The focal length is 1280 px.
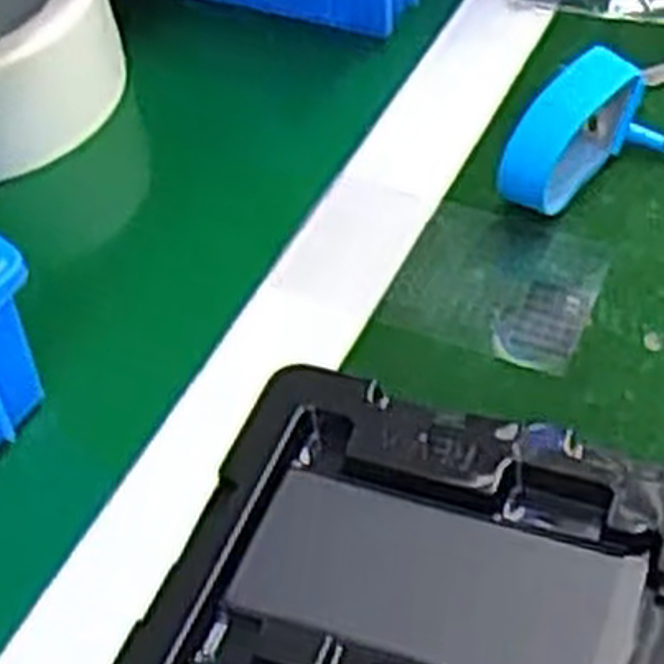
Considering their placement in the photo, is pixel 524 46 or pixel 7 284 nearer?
pixel 7 284

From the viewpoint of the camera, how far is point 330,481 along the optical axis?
0.35 meters

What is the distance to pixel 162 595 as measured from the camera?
0.34 m

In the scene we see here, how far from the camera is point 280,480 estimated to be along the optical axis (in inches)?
13.97

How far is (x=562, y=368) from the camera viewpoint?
0.41 m

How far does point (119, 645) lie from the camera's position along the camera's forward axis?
1.076ft

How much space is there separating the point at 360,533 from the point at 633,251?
0.16m

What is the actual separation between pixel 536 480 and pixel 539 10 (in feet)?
0.79

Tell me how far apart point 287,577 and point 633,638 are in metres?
0.09

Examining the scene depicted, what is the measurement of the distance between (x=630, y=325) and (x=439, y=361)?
65 millimetres

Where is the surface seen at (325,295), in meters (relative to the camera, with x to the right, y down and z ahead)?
(-0.002, -0.012, 0.434)

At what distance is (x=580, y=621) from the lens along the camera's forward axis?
32.2 cm

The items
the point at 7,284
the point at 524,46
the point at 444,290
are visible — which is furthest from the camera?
the point at 524,46

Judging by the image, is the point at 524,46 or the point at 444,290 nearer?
the point at 444,290

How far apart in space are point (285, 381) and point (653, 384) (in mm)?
119

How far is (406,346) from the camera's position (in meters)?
0.42

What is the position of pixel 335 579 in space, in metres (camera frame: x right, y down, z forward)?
(0.001, 0.062, 0.334)

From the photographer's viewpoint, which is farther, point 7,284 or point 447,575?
point 7,284

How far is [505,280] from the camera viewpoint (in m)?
0.43

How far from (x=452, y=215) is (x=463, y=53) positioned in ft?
0.29

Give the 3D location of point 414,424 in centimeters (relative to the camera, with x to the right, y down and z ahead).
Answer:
(2.3, 2.5, 35.7)

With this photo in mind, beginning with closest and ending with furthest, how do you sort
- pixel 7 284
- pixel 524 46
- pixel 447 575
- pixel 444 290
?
pixel 447 575, pixel 7 284, pixel 444 290, pixel 524 46

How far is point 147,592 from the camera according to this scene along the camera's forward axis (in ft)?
1.10
